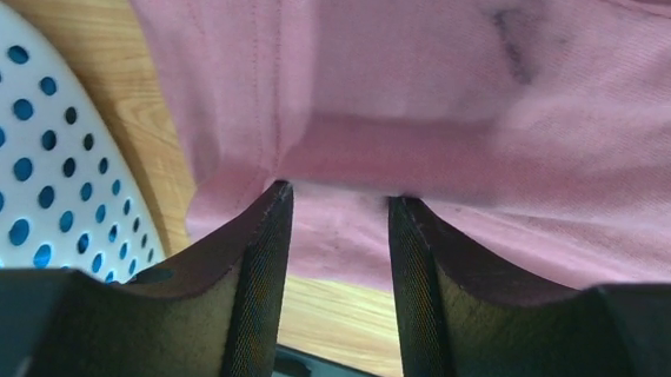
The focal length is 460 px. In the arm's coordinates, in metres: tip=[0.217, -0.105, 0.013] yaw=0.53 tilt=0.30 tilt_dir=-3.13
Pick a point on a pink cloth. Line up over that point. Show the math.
Pink cloth: pixel (466, 27)
Going straight down, the gripper lands at: (338, 193)
Offset right in the picture ≈ 0.029 m
Offset up in the picture ≈ 0.061 m
Picture right, in the arm's axes = (cos(yaw), sin(yaw)) = (cos(0.53), sin(0.53)) = (0.863, 0.506)
Picture up, in the arm's axes = (-sin(yaw), cos(yaw)) = (-0.506, 0.863)
Move = offset right * picture right + offset up * picture up = 0.029 * (0.863, 0.506) + 0.061 * (-0.506, 0.863) = (-0.006, 0.067) m
Target = tip + move = (0.217, -0.105) + (-0.006, 0.067) = (0.211, -0.038) m
Length of the move = sqrt((-0.006)^2 + 0.067^2) = 0.067 m
Lined up already (within 0.02 m)? 0.067 >= 0.02, so no
